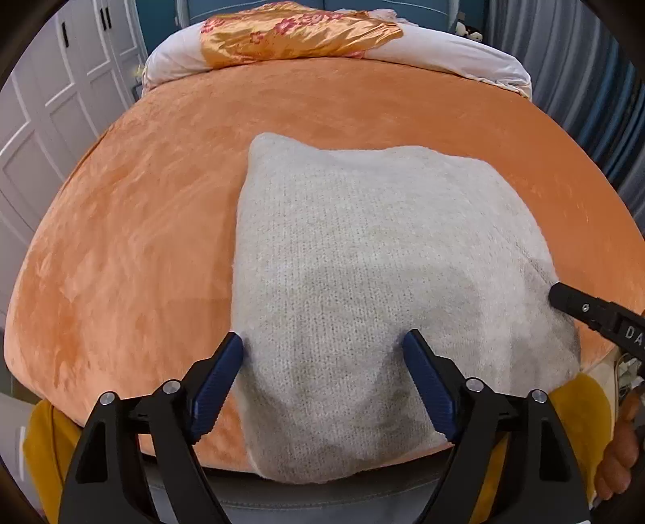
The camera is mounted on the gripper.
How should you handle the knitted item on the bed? Grip it gently and avoid snagging or stretching the knit
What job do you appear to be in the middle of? Folding a knitted garment on a bed.
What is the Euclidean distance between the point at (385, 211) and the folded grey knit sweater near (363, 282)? Approximately 0.056 meters
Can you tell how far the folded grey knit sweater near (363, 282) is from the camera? Approximately 0.129 meters
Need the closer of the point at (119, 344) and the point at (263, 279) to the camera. The point at (263, 279)
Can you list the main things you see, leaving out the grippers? Bed with orange cover, folded knit garment, shiny floral fabric, white cabinet doors, grey-blue curtain
